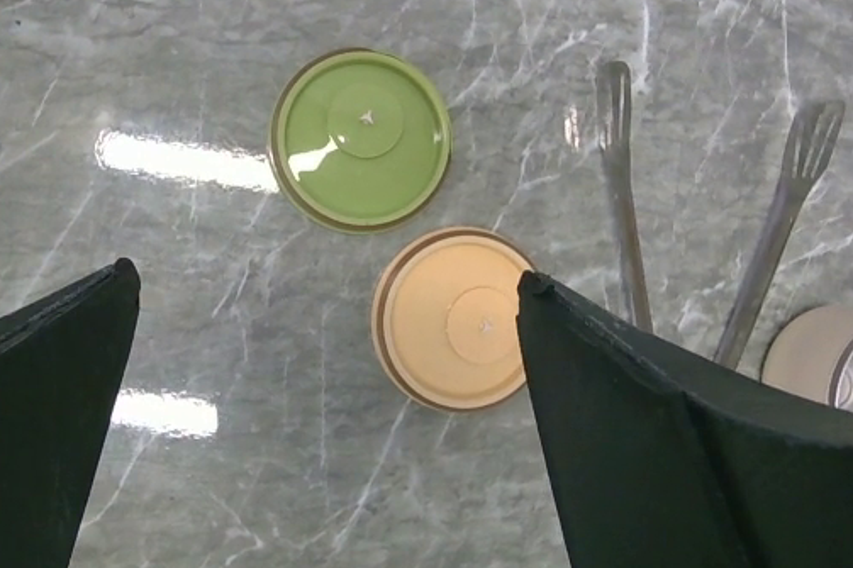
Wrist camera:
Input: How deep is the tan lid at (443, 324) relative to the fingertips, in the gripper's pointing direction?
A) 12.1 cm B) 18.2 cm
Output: A)
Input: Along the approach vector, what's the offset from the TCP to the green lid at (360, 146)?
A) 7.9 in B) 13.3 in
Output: A)
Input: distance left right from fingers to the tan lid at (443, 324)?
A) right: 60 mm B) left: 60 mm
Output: A)
